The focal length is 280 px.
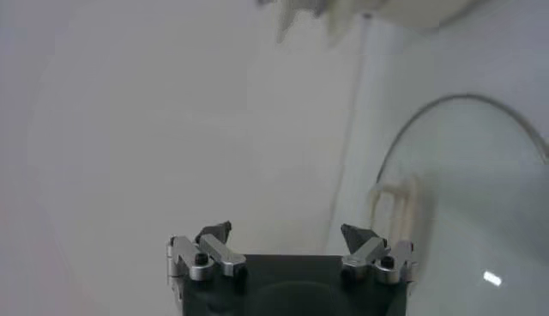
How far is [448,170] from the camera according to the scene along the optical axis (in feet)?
0.941

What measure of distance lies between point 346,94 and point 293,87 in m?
0.120

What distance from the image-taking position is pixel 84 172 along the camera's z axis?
2.135 ft

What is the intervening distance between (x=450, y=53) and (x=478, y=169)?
136 millimetres

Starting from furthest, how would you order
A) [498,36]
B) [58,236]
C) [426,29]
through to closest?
[58,236] > [426,29] > [498,36]

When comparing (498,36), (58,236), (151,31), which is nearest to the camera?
(498,36)

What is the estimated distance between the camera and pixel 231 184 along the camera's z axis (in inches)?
25.62

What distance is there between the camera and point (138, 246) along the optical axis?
670 mm

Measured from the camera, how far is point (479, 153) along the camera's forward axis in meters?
0.250

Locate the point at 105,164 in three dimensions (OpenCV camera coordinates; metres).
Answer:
(-0.396, 0.012, 0.649)

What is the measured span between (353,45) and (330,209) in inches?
14.56

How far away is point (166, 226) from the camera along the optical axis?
0.664 meters

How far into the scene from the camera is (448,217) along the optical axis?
27.9cm

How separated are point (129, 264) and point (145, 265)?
1.49 inches

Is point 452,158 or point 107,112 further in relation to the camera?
point 107,112

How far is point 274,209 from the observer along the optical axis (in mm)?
656

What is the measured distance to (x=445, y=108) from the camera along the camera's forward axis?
303mm

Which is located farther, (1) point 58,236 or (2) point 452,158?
(1) point 58,236

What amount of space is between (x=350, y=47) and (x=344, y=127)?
0.571 feet

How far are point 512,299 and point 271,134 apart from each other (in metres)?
0.497

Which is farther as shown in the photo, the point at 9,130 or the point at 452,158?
the point at 9,130

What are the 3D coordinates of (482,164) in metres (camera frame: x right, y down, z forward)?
(0.181, 0.004, 0.245)

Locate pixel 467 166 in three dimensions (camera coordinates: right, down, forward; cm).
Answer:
(18.0, 0.6, 26.2)
